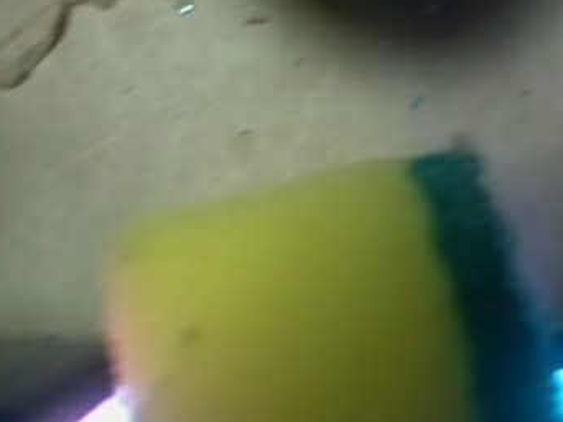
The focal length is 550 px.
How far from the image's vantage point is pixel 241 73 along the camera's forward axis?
0.199 feet

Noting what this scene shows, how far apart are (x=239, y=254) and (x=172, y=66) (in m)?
0.022

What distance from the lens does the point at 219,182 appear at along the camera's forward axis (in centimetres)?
6.2

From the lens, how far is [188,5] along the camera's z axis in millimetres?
61

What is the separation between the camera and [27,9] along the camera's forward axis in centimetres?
6.3

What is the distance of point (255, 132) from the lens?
6.1 centimetres

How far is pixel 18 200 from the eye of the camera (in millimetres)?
65

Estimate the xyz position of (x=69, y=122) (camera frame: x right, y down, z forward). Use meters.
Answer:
(-0.024, -0.010, 0.064)

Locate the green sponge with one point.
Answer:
(320, 375)

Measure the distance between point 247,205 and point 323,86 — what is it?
0.016 meters

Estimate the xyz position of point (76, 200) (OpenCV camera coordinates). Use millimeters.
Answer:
(-24, -1, 64)

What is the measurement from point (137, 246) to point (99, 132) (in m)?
0.014

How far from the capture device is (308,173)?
0.197 feet

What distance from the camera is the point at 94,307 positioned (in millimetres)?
64
